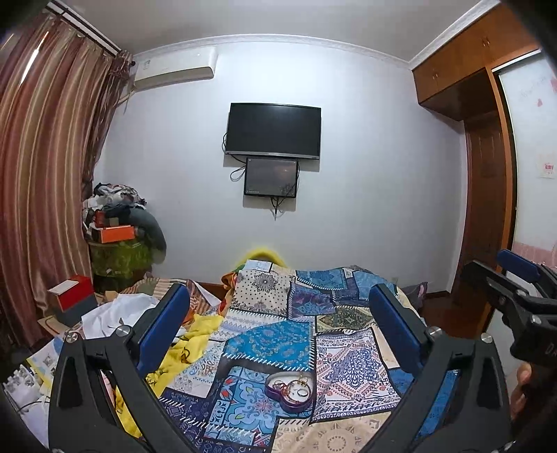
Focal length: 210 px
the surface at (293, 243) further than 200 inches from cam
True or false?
False.
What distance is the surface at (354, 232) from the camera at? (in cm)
173.9 centimeters.
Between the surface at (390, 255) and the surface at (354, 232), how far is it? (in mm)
roughly 442 millimeters
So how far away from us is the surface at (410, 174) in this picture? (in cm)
168.0 centimeters.
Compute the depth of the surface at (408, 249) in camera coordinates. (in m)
About 1.774 meters from the camera.
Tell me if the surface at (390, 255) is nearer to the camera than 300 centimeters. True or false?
True.
